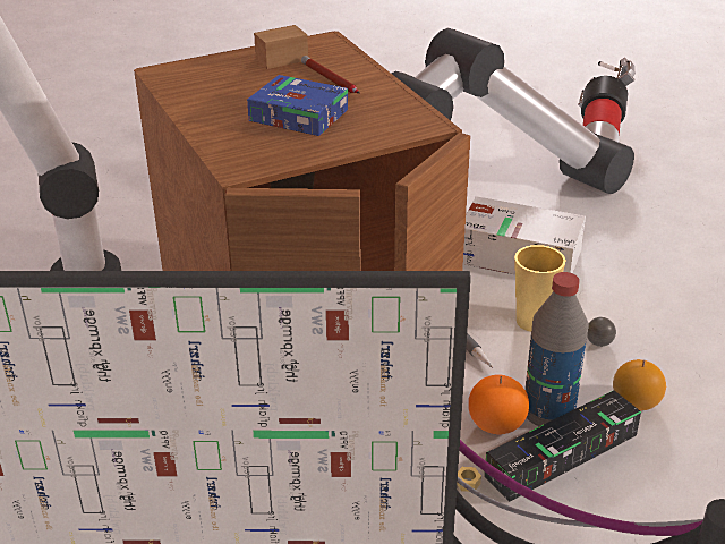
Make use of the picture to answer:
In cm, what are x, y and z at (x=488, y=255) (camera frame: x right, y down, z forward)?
(18.8, -2.4, 152.3)

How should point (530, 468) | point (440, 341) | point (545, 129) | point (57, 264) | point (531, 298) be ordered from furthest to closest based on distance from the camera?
point (545, 129) > point (57, 264) > point (531, 298) > point (530, 468) > point (440, 341)

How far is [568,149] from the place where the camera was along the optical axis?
65.62 inches

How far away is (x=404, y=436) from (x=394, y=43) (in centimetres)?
161.8

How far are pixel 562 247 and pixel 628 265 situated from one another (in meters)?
0.14

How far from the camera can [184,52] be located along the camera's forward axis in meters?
2.22

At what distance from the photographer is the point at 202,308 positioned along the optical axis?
699 mm

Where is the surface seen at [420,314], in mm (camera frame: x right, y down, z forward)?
(40, 29, 700)

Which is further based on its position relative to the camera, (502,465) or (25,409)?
(502,465)

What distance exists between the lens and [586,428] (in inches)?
47.13

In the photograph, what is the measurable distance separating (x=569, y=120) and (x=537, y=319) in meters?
0.57

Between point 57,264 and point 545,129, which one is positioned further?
point 545,129

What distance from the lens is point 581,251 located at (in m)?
1.58

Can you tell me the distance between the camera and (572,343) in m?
1.18

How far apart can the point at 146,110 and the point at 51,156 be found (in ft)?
0.64

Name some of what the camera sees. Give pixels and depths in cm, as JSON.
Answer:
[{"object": "cup", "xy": [532, 281], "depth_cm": 135.7}, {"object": "bottle", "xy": [556, 351], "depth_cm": 118.7}, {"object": "box", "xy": [564, 442], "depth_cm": 117.9}]

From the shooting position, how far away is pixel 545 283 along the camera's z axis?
53.41 inches

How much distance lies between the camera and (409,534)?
2.715ft
